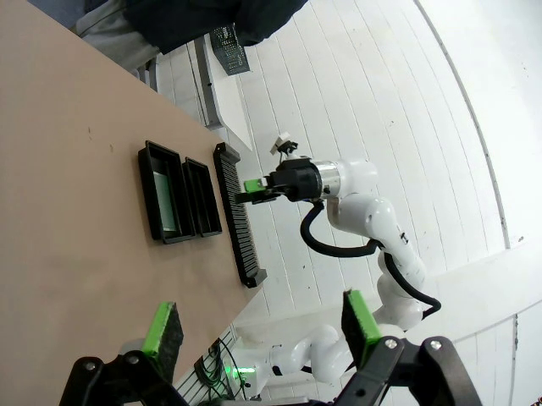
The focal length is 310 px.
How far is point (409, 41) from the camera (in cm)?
202.2
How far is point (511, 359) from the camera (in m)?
1.649
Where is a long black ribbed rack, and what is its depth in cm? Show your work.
Location: (238, 220)
Edges: (222, 142), (255, 286)
Size in the image = sqrt((255 - 222)**2 + (286 - 142)**2) = 148 px
Real size ~ 47.4 cm
Distance from the camera = focal length * real size / size in the image = 310 * 47.4 / 148 = 99.3 cm
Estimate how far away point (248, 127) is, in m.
2.228
